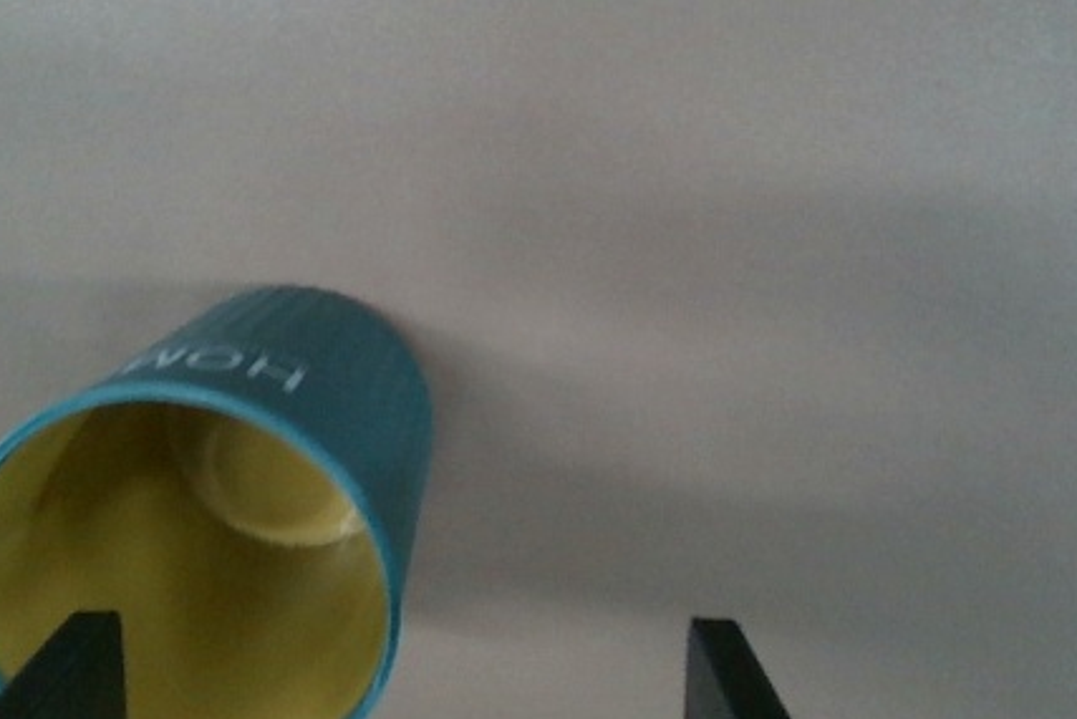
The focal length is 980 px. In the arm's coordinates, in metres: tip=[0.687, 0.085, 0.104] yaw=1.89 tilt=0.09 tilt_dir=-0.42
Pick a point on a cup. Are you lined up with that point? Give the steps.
Cup: pixel (223, 493)
Spot straight below the gripper: (457, 435)
Offset right in the picture ≈ -0.063 m
Offset up in the picture ≈ -0.014 m
Picture right, in the arm's axes = (cos(yaw), sin(yaw)) = (cos(1.89), sin(1.89)) = (-0.314, 0.949)
Picture up, in the arm's axes = (-sin(yaw), cos(yaw)) = (-0.949, -0.314)
Move = offset right × picture right + offset up × picture up = -0.063 × (-0.314, 0.949) + (-0.014) × (-0.949, -0.314) = (0.033, -0.055) m
Target = tip + move = (0.687, 0.085) + (0.033, -0.055) = (0.720, 0.030) m
Length of the move = √(0.033² + (-0.055)²) = 0.064 m
Lined up (within 0.02 m)? 0.064 ≥ 0.02, so no
